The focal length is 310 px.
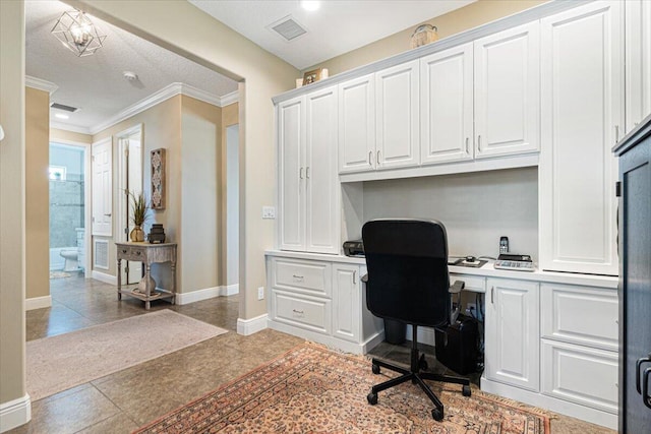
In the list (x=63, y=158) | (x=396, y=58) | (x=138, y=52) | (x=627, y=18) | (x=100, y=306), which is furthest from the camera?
(x=63, y=158)

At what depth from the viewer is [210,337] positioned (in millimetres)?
2955

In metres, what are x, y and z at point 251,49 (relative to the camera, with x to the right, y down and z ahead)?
(-0.74, -1.68, 3.08)

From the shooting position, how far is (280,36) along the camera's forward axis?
9.77 ft

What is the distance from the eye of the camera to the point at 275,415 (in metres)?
1.76

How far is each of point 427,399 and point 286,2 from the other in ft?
10.2

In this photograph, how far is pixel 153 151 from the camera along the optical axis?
4547 mm

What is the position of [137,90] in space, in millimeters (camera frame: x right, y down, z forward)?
(-2625, -1764, 4312)

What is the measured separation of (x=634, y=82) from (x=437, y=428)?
216 centimetres

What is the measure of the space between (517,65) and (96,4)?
2.75m

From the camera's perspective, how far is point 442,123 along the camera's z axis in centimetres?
233

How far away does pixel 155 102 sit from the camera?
4.56m

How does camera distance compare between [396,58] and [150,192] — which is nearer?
[396,58]

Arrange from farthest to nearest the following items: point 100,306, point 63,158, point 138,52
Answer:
1. point 63,158
2. point 100,306
3. point 138,52

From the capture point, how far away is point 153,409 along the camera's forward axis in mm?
1835

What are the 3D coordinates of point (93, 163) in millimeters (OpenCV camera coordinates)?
(-4453, -1033, 5906)

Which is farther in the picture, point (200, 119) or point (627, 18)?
point (200, 119)

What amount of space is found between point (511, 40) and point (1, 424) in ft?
12.3

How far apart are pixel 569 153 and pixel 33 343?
4537 mm

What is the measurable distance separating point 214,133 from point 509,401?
462 cm

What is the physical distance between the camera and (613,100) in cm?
173

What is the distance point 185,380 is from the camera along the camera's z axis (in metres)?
2.16

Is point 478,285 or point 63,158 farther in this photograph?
point 63,158
